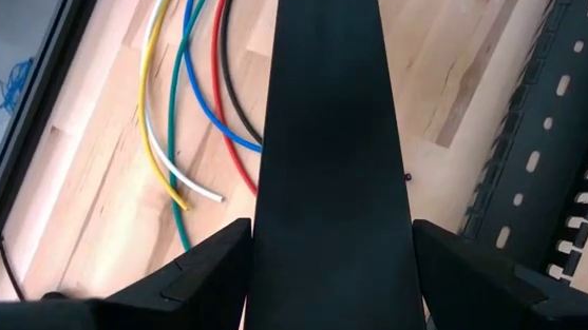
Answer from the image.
Operator: the spot at pixel x=503, y=261 or the flat black bar at x=330, y=141 nearer to camera
A) the spot at pixel x=503, y=261 B) the flat black bar at x=330, y=141
Robot: A) the spot at pixel x=503, y=261
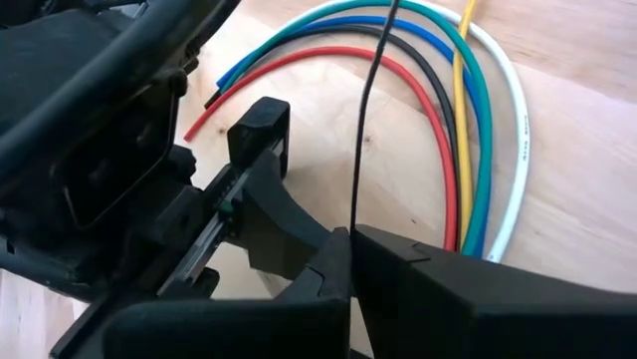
Operator: the spot at pixel x=459, y=31 or the spot at pixel x=173, y=172 nearer to camera
A) the spot at pixel x=459, y=31 B) the spot at pixel x=173, y=172
Robot: B) the spot at pixel x=173, y=172
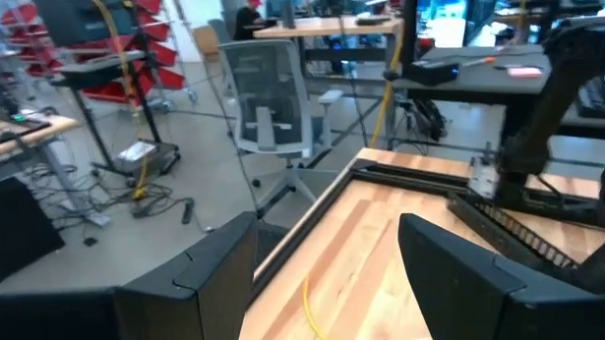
Operator: the spot at pixel x=209, y=172 or the spot at pixel x=154, y=259 nearer to camera
A) the spot at pixel x=209, y=172 B) the spot at pixel x=154, y=259
Robot: B) the spot at pixel x=154, y=259
